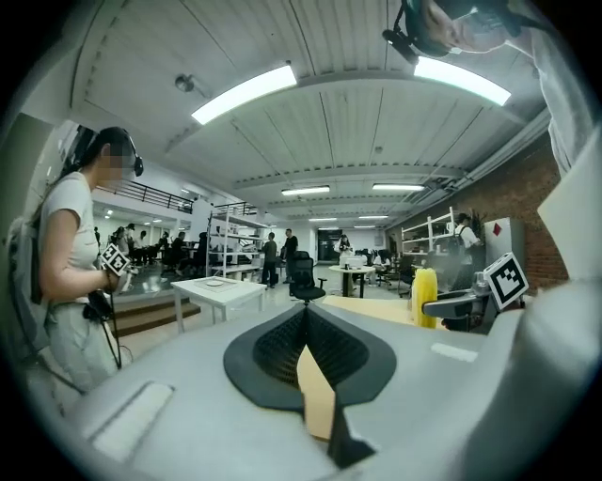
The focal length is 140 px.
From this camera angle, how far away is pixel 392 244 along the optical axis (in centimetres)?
470.3

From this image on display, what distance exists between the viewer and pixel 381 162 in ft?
7.92

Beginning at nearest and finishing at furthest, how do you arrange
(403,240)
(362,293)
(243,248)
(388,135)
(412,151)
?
(388,135)
(412,151)
(362,293)
(243,248)
(403,240)

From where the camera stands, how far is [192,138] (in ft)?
4.88

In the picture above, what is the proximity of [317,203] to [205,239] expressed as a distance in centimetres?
349.0

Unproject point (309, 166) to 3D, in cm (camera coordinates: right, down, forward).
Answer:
(14.6, -146.2, 278.6)

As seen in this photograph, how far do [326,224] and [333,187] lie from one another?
186.8cm

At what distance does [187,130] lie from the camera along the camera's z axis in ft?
4.85

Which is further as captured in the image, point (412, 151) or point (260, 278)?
point (260, 278)

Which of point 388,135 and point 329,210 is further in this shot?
point 329,210

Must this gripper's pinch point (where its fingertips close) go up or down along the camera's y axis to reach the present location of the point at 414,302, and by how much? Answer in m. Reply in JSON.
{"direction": "down", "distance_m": 0.075}

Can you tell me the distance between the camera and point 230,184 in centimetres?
339.5

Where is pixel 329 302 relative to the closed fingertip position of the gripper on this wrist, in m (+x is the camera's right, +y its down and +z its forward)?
(0.187, 0.433, 0.857)

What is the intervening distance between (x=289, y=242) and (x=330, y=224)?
2182mm

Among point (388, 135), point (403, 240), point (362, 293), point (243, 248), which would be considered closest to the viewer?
point (388, 135)

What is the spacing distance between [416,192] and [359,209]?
79.96 inches

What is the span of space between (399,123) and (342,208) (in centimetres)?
366.2

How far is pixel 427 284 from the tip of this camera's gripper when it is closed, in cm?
25.1

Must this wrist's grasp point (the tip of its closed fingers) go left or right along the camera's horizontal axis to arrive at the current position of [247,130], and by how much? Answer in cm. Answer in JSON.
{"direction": "left", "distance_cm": 82.5}

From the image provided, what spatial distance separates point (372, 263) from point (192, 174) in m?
5.69

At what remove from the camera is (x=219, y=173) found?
2908mm

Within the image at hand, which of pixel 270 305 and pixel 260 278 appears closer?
pixel 270 305

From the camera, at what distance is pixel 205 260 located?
9.980ft

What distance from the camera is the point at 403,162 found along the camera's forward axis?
7.502 ft

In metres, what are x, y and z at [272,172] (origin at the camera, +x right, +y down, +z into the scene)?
(-0.695, -1.458, 3.018)

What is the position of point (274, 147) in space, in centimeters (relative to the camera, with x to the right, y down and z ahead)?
(-49.2, -153.7, 217.0)

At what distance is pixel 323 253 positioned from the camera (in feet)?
18.04
